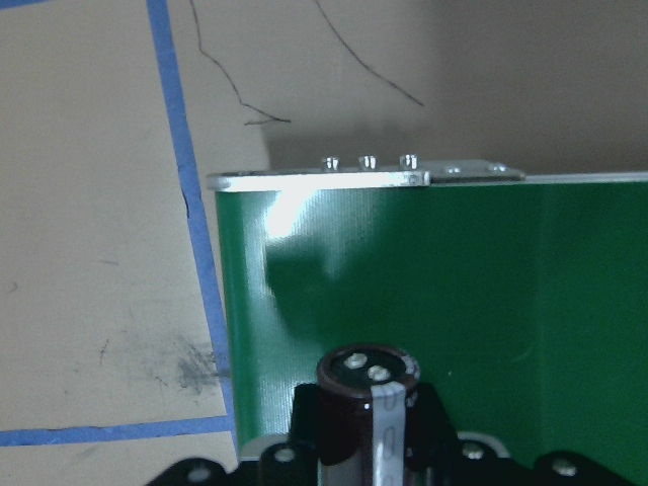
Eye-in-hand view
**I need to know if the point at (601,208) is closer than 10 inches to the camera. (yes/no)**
yes

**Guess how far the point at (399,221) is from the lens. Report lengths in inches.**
6.7 inches

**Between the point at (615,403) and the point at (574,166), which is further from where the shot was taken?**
the point at (574,166)

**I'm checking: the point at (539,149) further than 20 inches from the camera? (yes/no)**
no

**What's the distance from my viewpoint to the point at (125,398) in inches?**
10.8 inches

